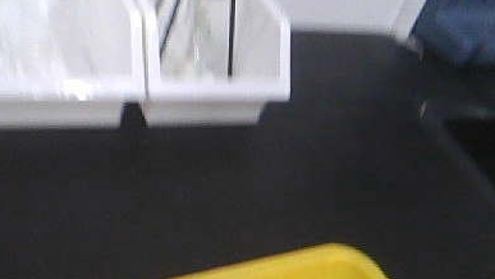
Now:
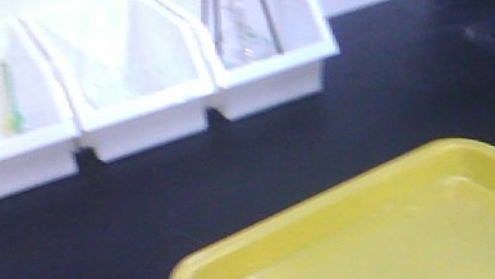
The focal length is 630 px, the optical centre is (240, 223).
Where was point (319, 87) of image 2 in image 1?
[257, 120]
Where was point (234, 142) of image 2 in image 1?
[143, 158]
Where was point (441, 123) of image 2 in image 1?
[360, 218]
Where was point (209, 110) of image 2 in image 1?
[129, 105]
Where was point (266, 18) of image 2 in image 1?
[228, 21]
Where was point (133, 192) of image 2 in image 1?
[5, 185]
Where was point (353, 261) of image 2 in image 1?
out of view
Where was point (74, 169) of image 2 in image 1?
out of view
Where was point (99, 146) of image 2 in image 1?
out of view
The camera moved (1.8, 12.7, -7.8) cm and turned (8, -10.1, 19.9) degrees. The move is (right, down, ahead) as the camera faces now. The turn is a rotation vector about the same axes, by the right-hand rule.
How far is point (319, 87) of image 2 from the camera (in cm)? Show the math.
In image 1: (257, 120)
Lens distortion: small
With the camera's turn undone = (257, 120) rotated by (-8, 10.1, -19.9) degrees = (345, 188)
Disparity in y = 188 - 87 = 101 px
Pixels from centre = 188 - 223 = -35 px
Depth = (focal length * move down - pixels from centre * move ahead) / disparity = (630 * 12.7 - (-35) * (-7.8)) / 101 = (8001 - 273) / 101 = 7728 / 101 = 76.5 cm
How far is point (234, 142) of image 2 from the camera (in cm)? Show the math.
In image 1: (143, 158)
Lens distortion: small
With the camera's turn undone = (143, 158) rotated by (-8, 10.1, -19.9) degrees = (252, 262)
Disparity in y = 262 - 142 = 120 px
Pixels from centre = 262 - 223 = 39 px
Depth = (focal length * move down - pixels from centre * move ahead) / disparity = (630 * 12.7 - 39 * (-7.8)) / 120 = (8001 - (-304.2)) / 120 = 8305.2 / 120 = 69.2 cm
